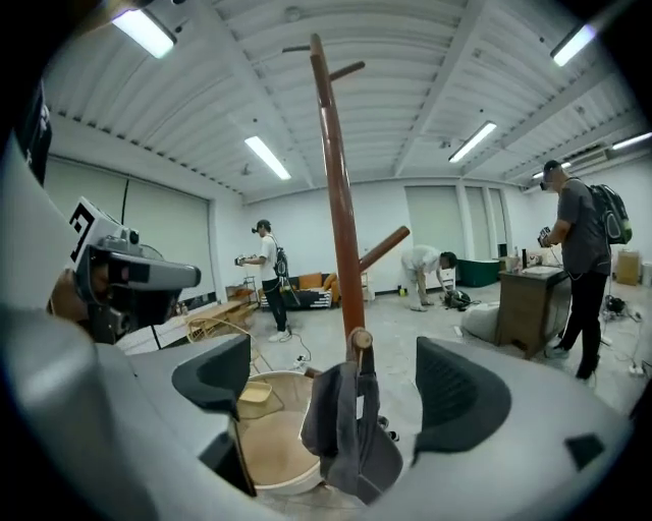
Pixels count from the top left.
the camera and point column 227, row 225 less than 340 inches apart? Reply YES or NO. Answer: YES
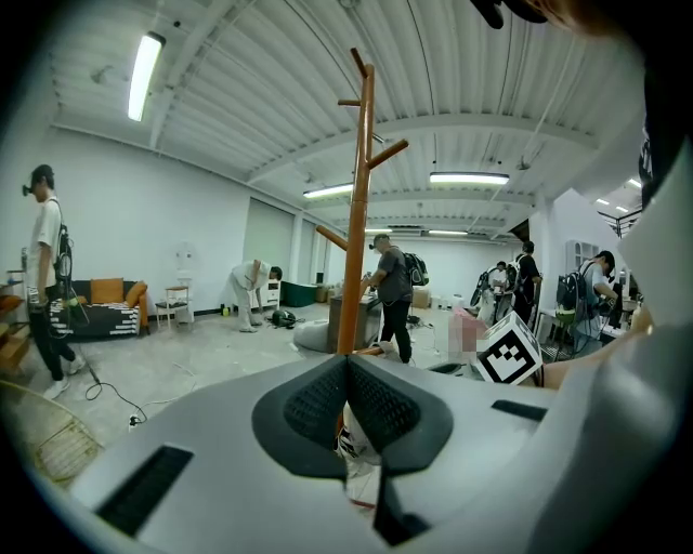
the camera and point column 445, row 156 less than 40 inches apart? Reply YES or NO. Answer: NO
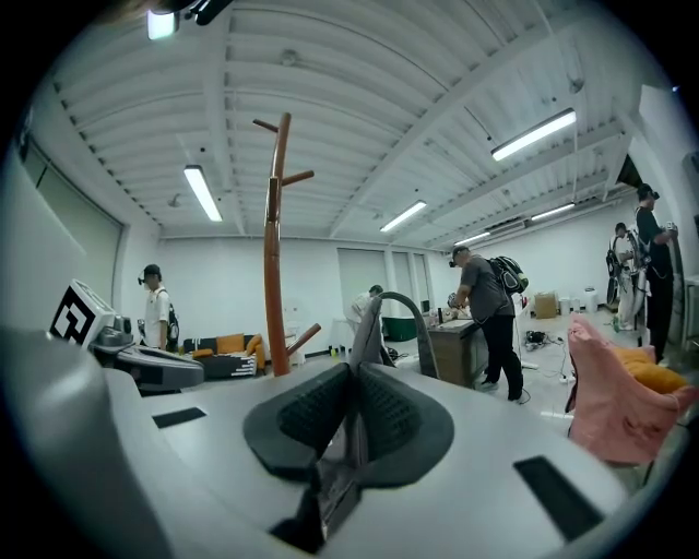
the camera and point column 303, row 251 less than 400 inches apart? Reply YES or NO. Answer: YES
